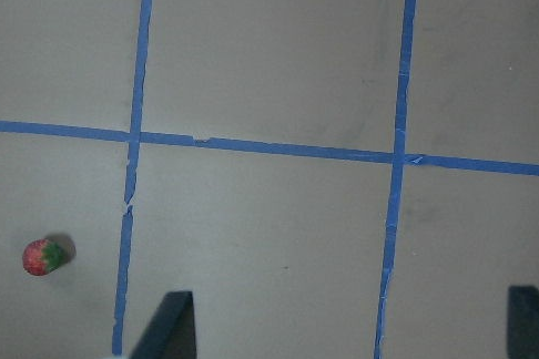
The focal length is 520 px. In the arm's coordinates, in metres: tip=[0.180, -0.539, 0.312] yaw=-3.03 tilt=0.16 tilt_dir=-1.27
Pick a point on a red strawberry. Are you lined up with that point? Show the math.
Red strawberry: pixel (44, 255)
Spot straight below the gripper: (337, 198)
Offset right in the image ≈ -0.261 m
Offset up in the image ≈ -0.043 m
Image right, in the arm's axes = (cos(yaw), sin(yaw)) = (cos(-3.03), sin(-3.03)) = (-0.994, -0.111)
Image up, in the arm's axes = (-sin(yaw), cos(yaw)) = (0.111, -0.994)
Move = offset right × image right + offset up × image up = -0.261 × (-0.994, -0.111) + (-0.043) × (0.111, -0.994) = (0.255, 0.072) m
Target = tip + move = (0.180, -0.539) + (0.255, 0.072) = (0.435, -0.467) m
Distance to move = √(0.255² + 0.072²) = 0.265 m
Lined up (within 0.02 m)? 0.265 ≥ 0.02, so no
